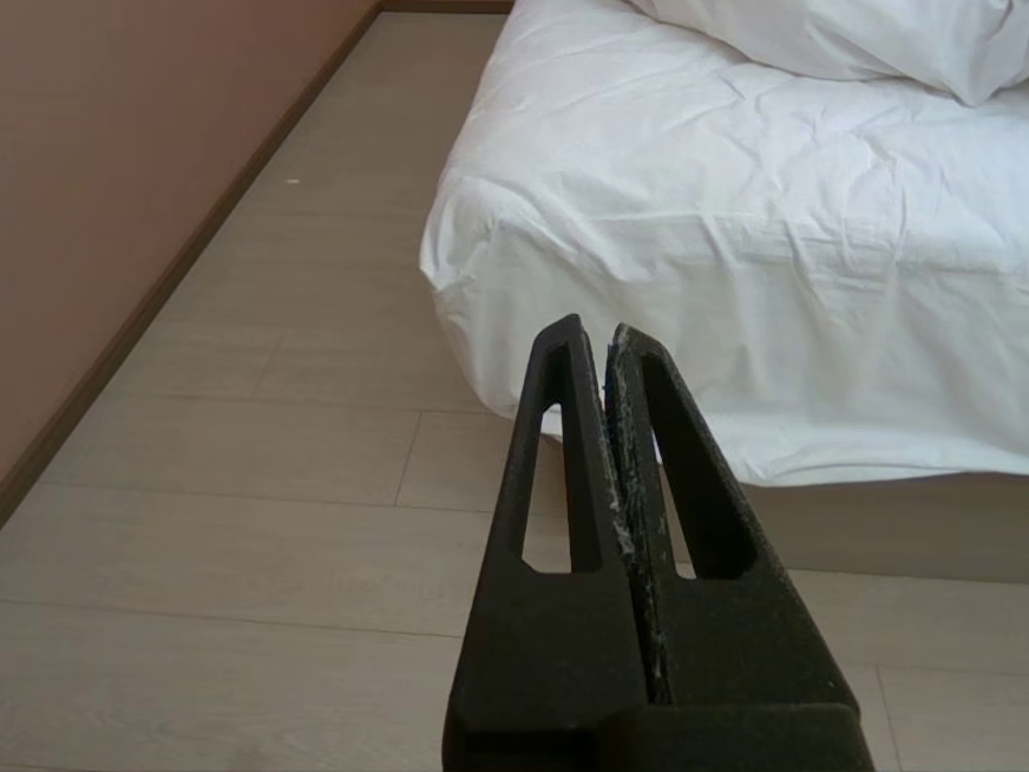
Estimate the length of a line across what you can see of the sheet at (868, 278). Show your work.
Physical size ≈ 39.7 cm
Endpoints: (849, 479), (887, 80)
Size in the image = sqrt((887 - 849)^2 + (479 - 80)^2) = 401 px
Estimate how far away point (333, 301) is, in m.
1.439
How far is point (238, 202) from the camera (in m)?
1.705
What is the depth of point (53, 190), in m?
1.161
